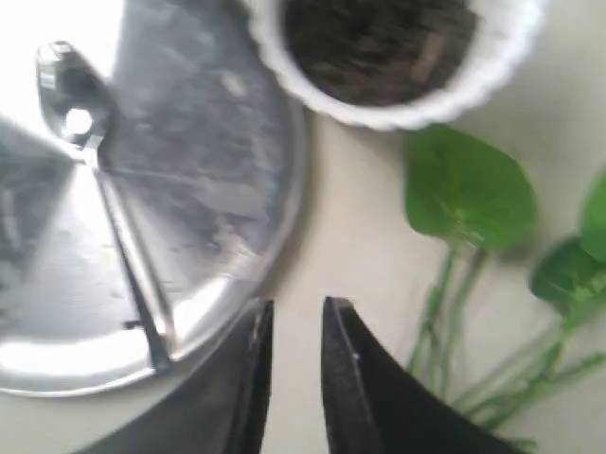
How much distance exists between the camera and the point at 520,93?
288 millimetres

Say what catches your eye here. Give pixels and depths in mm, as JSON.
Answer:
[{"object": "spoon", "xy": [99, 181], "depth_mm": 279}, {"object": "pot", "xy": [502, 57], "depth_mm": 205}, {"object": "plate", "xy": [209, 142], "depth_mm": 280}]

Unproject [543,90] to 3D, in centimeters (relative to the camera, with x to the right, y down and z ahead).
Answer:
(14.8, -7.1, 28.8)

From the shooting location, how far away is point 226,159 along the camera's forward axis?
11.02 inches

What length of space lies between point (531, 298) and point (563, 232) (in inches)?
1.78

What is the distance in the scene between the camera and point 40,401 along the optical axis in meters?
0.28

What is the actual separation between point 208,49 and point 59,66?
0.09 meters

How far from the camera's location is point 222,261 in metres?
0.28

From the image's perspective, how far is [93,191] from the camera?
10.98 inches

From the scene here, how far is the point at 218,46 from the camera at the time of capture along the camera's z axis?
277mm

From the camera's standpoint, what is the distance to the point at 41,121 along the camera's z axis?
10.94 inches

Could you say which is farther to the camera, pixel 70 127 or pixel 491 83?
pixel 70 127

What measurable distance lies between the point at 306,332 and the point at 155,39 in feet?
0.65

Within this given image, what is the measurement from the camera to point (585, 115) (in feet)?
0.95

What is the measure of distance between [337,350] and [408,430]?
2.8 centimetres

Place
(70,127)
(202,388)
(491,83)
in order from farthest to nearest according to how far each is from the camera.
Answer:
(70,127) > (491,83) > (202,388)

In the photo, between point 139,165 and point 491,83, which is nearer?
point 491,83

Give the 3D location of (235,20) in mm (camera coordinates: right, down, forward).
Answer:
(-39, -109, 275)
